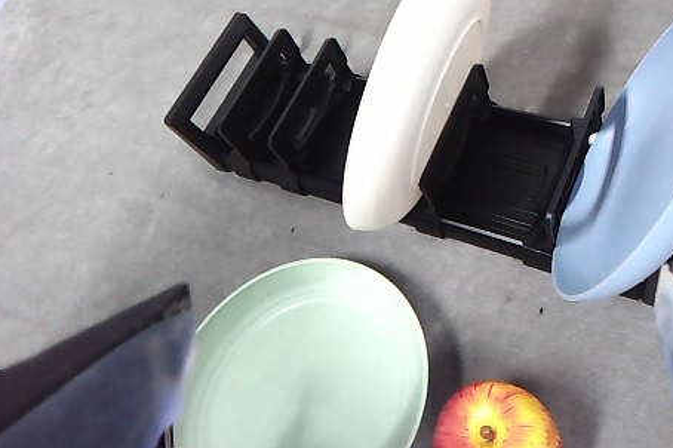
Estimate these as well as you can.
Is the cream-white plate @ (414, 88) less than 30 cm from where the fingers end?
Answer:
Yes.
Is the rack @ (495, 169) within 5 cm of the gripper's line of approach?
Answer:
No.
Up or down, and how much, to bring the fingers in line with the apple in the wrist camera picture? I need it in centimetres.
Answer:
Down 19.8 cm.
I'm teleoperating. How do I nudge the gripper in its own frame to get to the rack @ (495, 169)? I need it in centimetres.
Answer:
Right 5.0 cm, down 11.0 cm, forward 36.5 cm.
